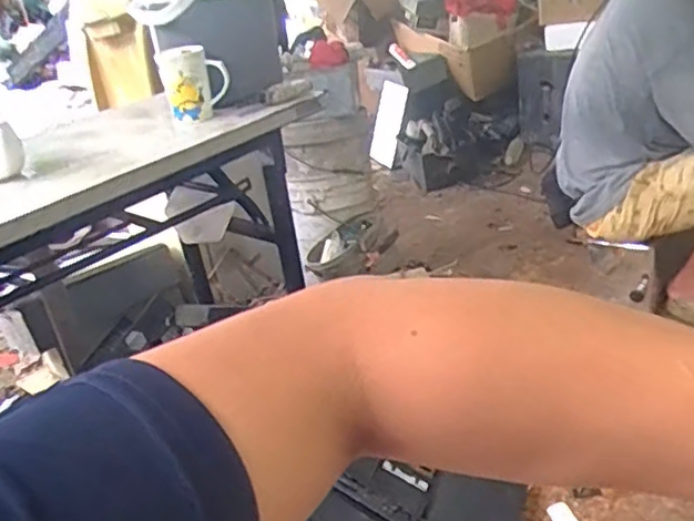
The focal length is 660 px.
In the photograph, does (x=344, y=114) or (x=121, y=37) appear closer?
(x=121, y=37)

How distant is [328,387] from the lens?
0.756 feet

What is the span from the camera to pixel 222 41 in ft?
3.69

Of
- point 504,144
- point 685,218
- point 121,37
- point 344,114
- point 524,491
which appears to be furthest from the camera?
point 504,144

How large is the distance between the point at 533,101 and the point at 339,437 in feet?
8.63

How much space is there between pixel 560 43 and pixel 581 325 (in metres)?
2.60

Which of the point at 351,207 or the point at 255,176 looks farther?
the point at 351,207

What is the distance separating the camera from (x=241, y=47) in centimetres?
117.1

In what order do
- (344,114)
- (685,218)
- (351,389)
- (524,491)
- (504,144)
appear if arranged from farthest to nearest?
(504,144) → (344,114) → (685,218) → (524,491) → (351,389)

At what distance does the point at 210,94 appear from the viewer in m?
1.13

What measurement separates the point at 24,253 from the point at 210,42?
1.507 ft

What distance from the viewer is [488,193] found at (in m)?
2.48

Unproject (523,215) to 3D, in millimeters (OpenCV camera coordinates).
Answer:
(606, -154, 2268)

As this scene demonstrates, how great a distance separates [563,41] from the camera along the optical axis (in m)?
2.57

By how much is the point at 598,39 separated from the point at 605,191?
0.34m

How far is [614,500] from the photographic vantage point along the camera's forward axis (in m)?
1.21

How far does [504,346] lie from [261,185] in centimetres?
106.9

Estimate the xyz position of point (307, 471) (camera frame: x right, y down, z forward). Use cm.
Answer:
(-1.4, 7.3, 22.9)

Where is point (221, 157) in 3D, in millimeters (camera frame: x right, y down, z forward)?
(-214, -175, 1127)

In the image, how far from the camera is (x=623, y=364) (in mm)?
235

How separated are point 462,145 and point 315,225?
3.456ft

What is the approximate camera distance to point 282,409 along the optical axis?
0.22 meters

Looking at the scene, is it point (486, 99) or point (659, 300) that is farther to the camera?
point (486, 99)
